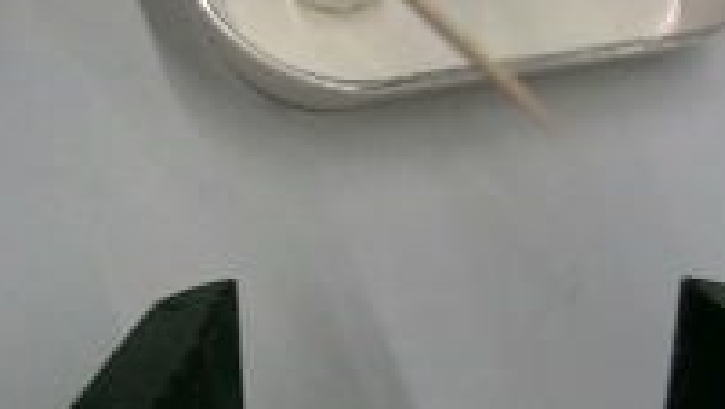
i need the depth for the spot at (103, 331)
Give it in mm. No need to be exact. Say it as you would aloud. one hundred thirty-five millimetres
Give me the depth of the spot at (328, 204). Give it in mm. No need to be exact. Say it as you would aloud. one hundred sixty millimetres
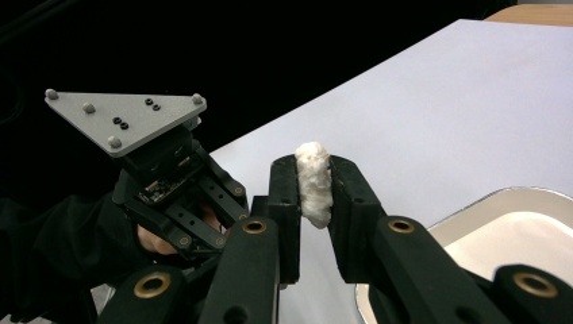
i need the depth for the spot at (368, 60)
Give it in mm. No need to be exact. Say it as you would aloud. nine hundred sixty-three millimetres
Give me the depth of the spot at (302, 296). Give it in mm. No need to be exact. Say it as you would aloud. two hundred twenty-nine millimetres
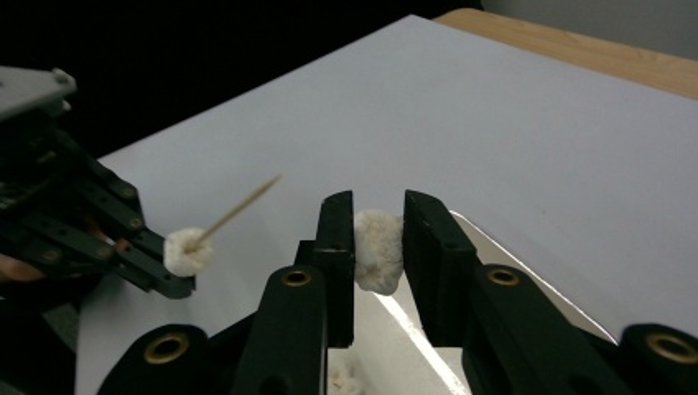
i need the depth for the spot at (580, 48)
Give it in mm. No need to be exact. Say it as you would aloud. four hundred ten millimetres
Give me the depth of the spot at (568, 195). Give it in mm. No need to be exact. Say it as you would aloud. two hundred forty-nine millimetres
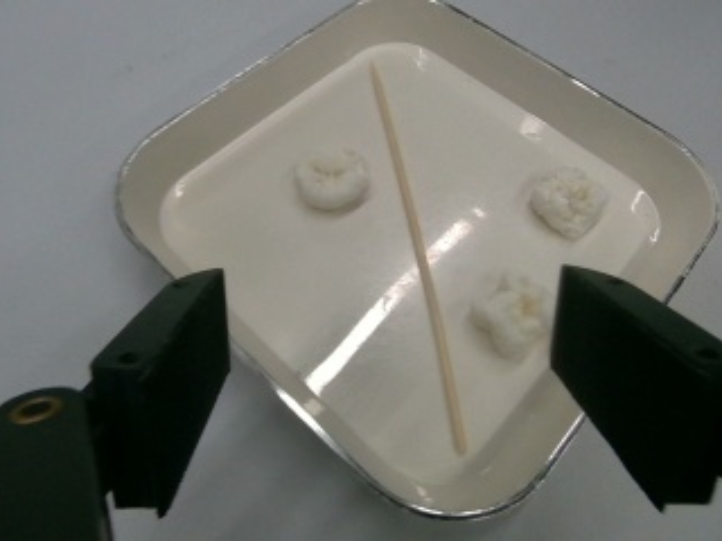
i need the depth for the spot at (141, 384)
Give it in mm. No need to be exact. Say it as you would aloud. sixty-one millimetres
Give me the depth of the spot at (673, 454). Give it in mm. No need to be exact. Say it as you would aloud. seventy millimetres
